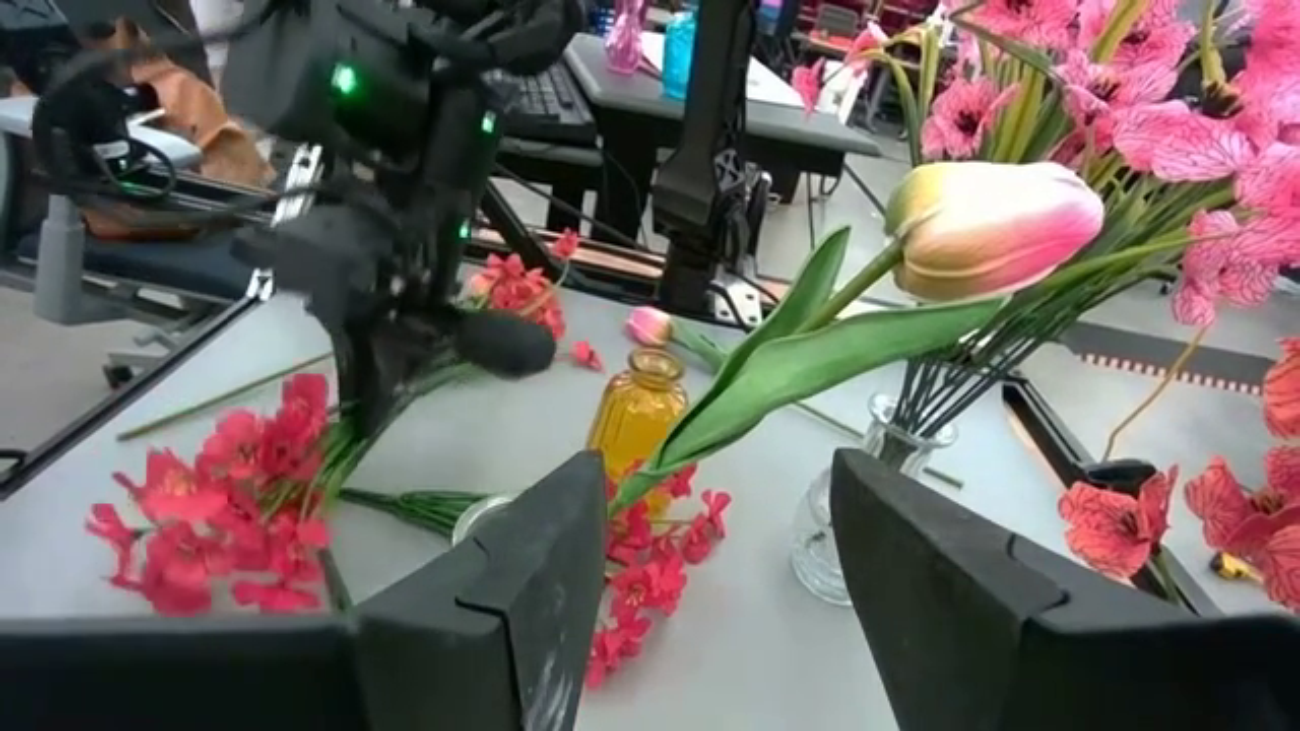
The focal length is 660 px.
hey which is further back, the pale pink tulip at pixel (996, 222) or the yellow vase the yellow vase
0.57 in of clearance, enough for the pale pink tulip at pixel (996, 222)? Yes or no? no
